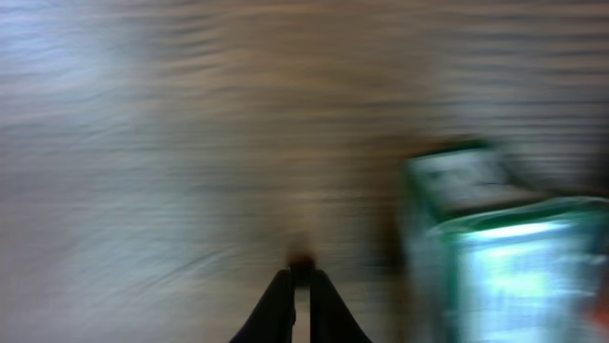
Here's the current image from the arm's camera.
end effector line-up move for the green packet - 0.05m to the right; 0.02m up
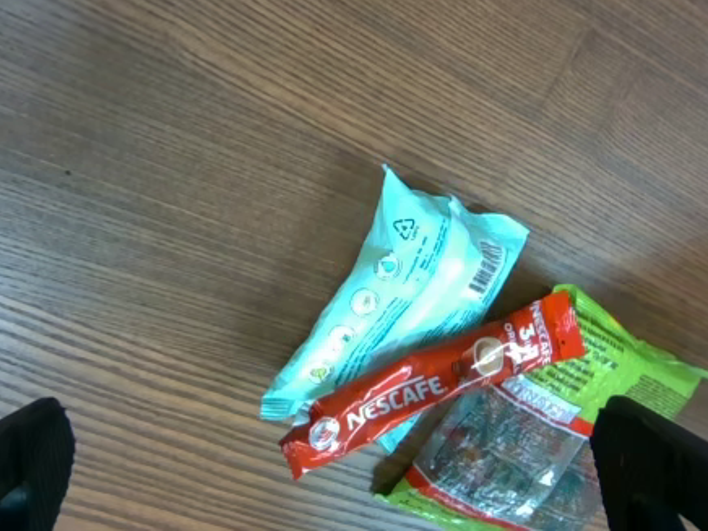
end effector line-up move for the green packet near [502, 473] - 0.09m to the right; 0.17m down
